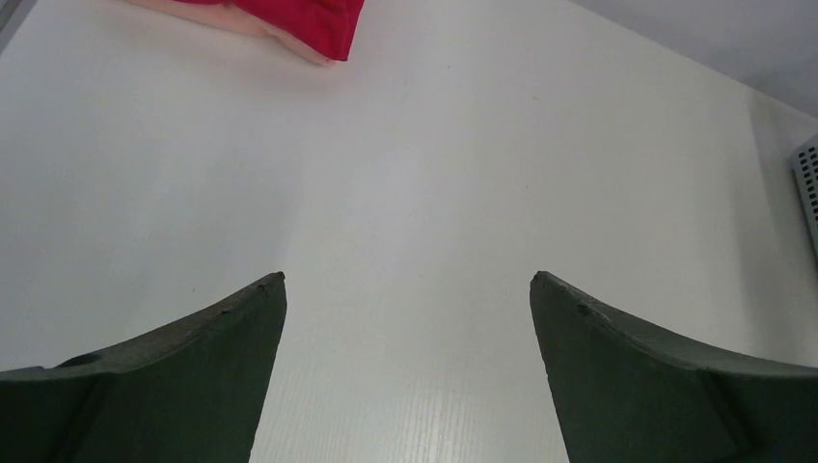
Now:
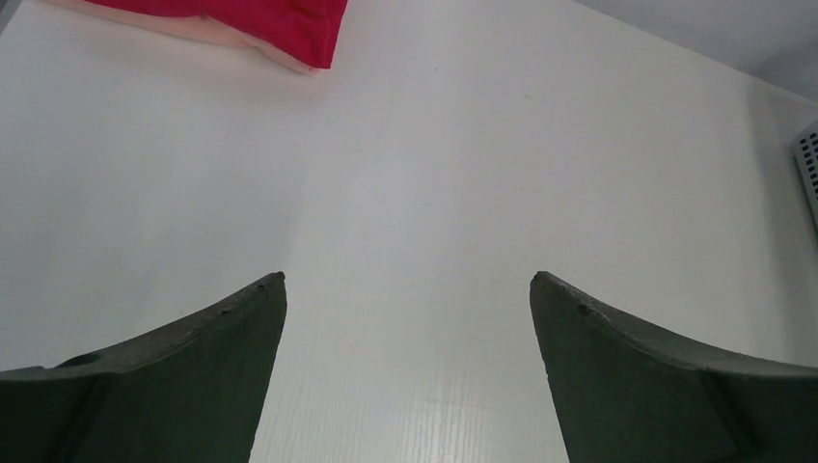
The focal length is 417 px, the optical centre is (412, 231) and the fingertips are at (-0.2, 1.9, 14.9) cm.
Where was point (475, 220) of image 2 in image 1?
[479, 219]
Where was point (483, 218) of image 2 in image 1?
[488, 218]
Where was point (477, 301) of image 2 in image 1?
[479, 299]
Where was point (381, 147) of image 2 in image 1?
[391, 141]
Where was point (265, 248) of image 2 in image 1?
[262, 244]
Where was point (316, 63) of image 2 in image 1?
[334, 54]
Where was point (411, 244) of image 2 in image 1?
[416, 239]
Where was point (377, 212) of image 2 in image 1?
[384, 206]
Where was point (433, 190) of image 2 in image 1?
[440, 187]
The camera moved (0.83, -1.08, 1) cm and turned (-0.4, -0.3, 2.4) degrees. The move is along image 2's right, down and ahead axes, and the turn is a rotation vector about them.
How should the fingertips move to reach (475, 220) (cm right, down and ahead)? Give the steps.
In image 1: (479, 219)
Lens distortion: small
With the camera's turn undone = (479, 219) rotated by (0.4, 0.3, -2.4) degrees = (481, 213)
Parallax in y = 213 - 220 = -7 px, too small to triangulate
Depth by eye ≈ 39.0 cm
Right of the camera = (x - centre x) × depth / focal length = (475 - 412) × 39.0 / 417 = 5.9 cm
Down from the camera = (y - centre y) × depth / focal length = (220 - 231) × 39.0 / 417 = -1.0 cm
From the fingertips = (right, down, depth) - fingertips = (5.9, -1.0, 39.0) - (-0.2, 1.9, 14.9) = (6.1, -2.9, 24.1) cm
Between the fingers? no
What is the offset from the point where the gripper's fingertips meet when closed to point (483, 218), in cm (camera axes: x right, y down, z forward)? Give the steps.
In image 1: (488, 218)
Lens distortion: small
With the camera's turn undone = (488, 218) rotated by (0.4, 0.3, -2.4) degrees = (490, 212)
Parallax in x = 490 - 483 = 7 px, too small to triangulate
Depth by eye ≈ 39.4 cm
Right of the camera = (x - centre x) × depth / focal length = (483 - 412) × 39.4 / 417 = 6.7 cm
Down from the camera = (y - centre y) × depth / focal length = (218 - 231) × 39.4 / 417 = -1.2 cm
From the fingertips = (right, down, depth) - fingertips = (6.7, -1.2, 39.4) - (-0.2, 1.9, 14.9) = (6.9, -3.1, 24.5) cm
Between the fingers? no
